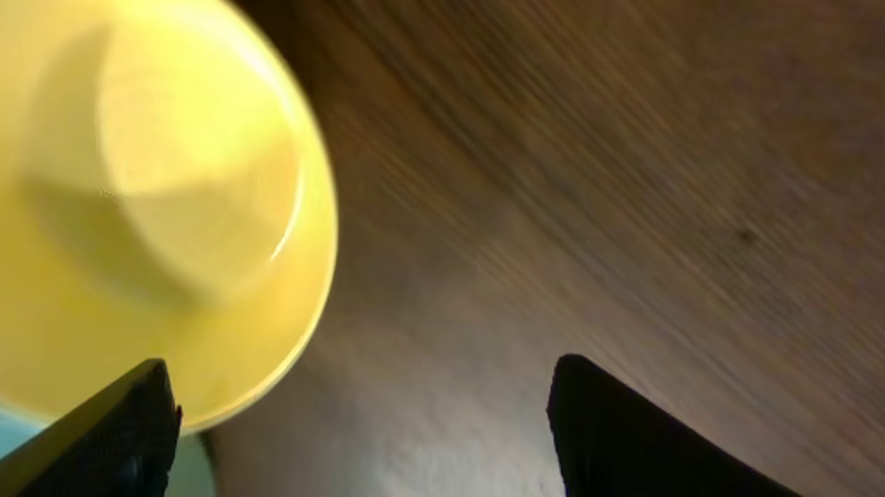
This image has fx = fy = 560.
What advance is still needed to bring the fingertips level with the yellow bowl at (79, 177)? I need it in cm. 8.3 cm
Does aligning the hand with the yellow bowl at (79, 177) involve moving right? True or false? false
